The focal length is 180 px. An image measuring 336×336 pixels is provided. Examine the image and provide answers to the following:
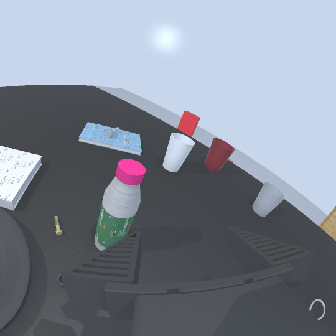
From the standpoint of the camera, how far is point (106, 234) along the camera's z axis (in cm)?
21.5

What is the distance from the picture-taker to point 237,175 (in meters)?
0.677

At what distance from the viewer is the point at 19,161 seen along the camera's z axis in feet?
0.905

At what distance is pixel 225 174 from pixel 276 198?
22.4cm

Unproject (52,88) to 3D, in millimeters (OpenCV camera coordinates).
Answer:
(-614, -436, 797)

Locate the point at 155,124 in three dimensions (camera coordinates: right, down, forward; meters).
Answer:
(-0.054, -0.200, 0.824)

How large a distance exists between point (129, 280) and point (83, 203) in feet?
0.866

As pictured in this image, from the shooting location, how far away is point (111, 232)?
0.694 feet

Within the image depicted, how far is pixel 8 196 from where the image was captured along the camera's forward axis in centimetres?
20.7

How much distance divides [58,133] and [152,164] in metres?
0.287

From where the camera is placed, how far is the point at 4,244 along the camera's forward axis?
15.9cm

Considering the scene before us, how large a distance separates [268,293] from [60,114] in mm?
703

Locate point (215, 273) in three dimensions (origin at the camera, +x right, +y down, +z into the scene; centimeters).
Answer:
(8.4, 17.9, 27.5)

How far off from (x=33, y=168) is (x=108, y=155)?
0.202m

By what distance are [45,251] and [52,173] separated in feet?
0.586

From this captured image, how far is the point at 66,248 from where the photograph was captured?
21.4cm

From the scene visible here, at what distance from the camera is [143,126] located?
736 millimetres

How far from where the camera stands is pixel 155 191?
40.9cm
